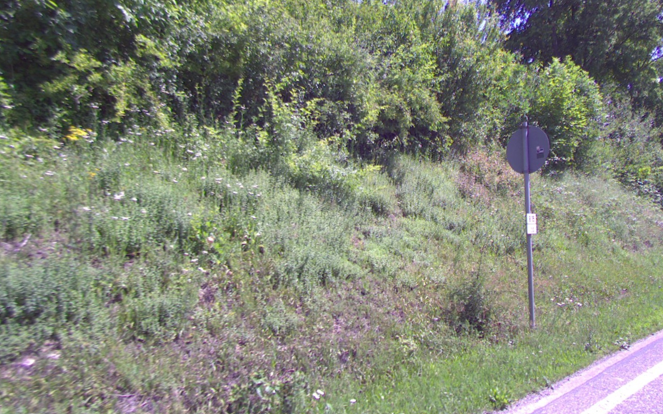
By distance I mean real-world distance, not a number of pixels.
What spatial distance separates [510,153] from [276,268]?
3.47 meters

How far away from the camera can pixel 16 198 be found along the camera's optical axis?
163 inches

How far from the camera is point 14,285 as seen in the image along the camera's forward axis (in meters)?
3.29

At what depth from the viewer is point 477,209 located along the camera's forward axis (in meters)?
8.43

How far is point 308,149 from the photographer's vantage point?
6920 millimetres

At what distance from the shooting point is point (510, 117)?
13.9 meters

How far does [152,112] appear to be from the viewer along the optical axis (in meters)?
5.81

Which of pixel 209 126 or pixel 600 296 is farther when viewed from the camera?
pixel 600 296

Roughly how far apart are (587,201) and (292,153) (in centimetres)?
984

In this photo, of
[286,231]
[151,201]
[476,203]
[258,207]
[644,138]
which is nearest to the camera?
[151,201]

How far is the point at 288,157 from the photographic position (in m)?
6.54

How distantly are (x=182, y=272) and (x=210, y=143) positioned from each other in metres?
2.74

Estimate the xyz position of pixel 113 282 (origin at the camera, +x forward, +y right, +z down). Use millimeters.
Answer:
(3861, -1816, 603)

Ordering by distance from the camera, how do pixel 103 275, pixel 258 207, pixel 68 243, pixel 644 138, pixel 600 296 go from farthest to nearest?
pixel 644 138 > pixel 600 296 > pixel 258 207 > pixel 68 243 > pixel 103 275

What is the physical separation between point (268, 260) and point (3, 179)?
8.40 ft

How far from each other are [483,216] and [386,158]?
2.10m

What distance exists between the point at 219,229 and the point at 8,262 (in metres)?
1.98

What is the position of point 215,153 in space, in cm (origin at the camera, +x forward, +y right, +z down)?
(623, -156, -69)

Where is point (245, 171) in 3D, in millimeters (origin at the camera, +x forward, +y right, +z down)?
(6206, -1159, -453)

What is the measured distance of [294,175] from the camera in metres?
6.45

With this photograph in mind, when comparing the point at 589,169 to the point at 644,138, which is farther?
the point at 644,138

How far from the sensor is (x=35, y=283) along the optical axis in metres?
3.36

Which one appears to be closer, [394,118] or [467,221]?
[467,221]
